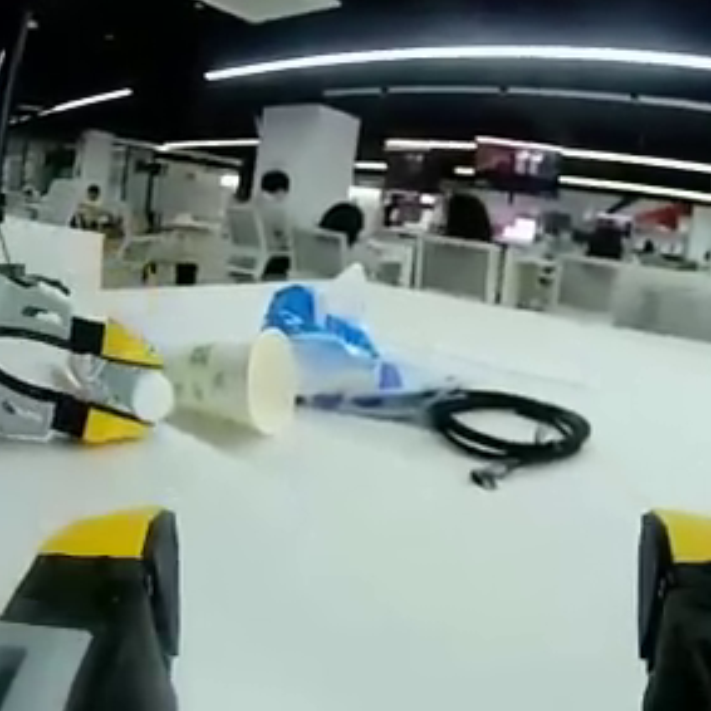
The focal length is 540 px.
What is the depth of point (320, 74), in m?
4.720
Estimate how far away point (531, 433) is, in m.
0.434
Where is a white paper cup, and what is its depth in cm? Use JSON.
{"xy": [234, 380], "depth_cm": 34.6}
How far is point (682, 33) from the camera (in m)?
3.602
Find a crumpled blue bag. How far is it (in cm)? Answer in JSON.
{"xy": [320, 340], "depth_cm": 42.9}
